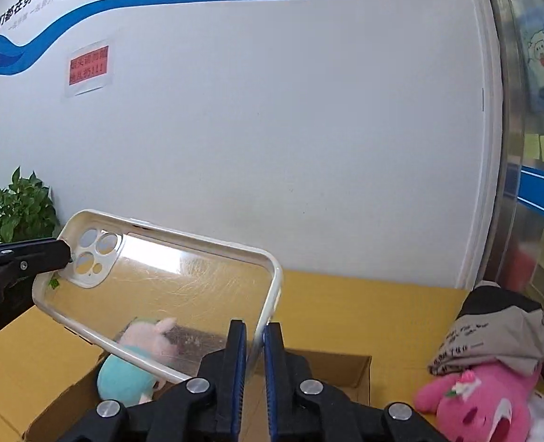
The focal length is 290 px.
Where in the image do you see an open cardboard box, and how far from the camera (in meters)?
[328,366], 0.444 meters

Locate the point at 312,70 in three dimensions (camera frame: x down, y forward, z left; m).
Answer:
(-0.437, 0.756, -0.120)

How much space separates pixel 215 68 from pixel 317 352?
0.819 m

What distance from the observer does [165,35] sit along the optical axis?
787 mm

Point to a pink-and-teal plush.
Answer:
(133, 366)

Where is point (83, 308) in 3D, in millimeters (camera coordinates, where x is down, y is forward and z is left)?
(47, 132, 106)

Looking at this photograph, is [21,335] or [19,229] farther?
[19,229]

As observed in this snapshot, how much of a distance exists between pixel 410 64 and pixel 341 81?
225mm

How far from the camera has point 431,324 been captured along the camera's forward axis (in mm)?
640

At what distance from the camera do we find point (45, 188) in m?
1.018

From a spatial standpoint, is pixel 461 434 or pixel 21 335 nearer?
pixel 461 434

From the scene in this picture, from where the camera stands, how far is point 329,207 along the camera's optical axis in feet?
2.814

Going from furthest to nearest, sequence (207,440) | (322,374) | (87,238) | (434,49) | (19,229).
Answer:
(19,229) → (434,49) → (322,374) → (87,238) → (207,440)

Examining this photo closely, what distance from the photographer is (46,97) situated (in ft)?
3.025

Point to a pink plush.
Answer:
[483,416]

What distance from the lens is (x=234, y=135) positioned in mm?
851

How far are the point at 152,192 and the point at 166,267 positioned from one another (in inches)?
35.07

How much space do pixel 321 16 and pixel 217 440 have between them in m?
0.941

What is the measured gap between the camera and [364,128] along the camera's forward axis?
2.541 feet

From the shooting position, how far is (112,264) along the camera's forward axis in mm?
150
